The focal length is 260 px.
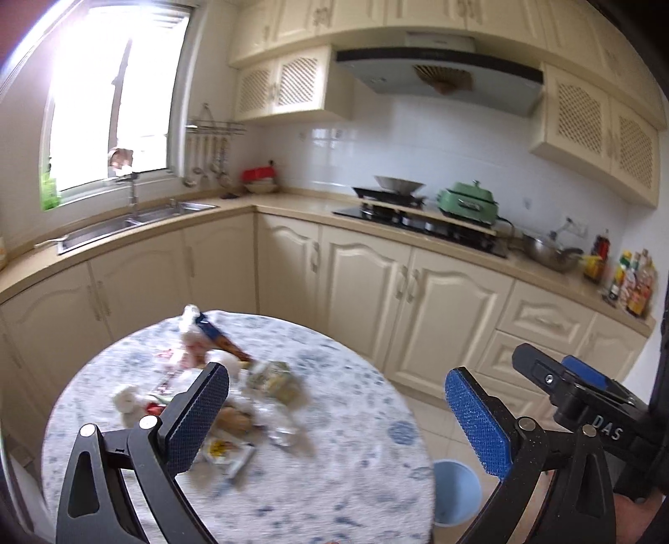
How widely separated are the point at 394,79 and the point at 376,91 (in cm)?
25.4

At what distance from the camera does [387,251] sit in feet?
3.45

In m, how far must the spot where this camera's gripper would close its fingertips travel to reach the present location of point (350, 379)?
0.27

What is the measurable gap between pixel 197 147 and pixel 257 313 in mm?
1179

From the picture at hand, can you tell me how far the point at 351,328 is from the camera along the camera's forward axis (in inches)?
50.96

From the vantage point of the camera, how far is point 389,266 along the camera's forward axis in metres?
1.07

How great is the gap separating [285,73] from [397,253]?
1.33 meters

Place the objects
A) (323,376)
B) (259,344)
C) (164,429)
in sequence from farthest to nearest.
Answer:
(259,344) → (323,376) → (164,429)

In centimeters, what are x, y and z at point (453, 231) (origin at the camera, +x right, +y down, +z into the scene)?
(52.5, -28.0, 107.0)

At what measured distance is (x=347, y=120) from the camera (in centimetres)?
141.8

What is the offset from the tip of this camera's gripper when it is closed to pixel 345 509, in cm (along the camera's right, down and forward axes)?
(1.0, 18.5, 6.9)

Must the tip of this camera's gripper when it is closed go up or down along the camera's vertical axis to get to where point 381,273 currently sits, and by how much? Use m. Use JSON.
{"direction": "up", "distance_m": 0.120}

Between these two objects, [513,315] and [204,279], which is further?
[204,279]

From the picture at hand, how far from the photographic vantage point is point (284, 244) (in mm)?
1296

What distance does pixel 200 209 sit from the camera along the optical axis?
1124 millimetres

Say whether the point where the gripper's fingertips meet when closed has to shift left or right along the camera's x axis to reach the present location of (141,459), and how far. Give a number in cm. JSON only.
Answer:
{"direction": "left", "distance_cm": 5.5}

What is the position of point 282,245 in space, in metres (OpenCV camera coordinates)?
(-0.277, -0.243, 1.305)

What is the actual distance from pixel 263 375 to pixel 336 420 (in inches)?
4.48

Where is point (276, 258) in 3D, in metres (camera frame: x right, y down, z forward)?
(-0.319, -0.184, 1.358)

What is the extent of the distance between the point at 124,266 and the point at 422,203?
1.32m

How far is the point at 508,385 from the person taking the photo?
0.98 metres

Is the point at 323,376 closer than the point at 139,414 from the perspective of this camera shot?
No

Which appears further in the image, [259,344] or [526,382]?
[526,382]

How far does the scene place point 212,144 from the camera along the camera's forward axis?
141.6 centimetres

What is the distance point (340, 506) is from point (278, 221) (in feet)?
4.06

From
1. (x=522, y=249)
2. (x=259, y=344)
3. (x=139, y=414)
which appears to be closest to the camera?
(x=139, y=414)

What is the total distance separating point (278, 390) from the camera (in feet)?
1.06
